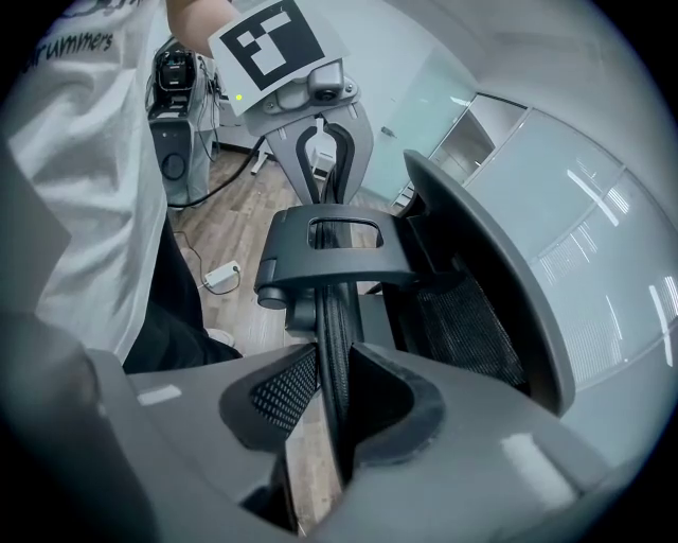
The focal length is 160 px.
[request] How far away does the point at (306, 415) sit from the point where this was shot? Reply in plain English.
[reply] The depth is 79.3 cm.
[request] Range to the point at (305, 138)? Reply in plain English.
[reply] Around 13.7 cm.
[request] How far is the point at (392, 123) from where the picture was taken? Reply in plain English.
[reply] Close to 184.3 cm.
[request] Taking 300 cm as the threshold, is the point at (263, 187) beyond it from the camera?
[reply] no
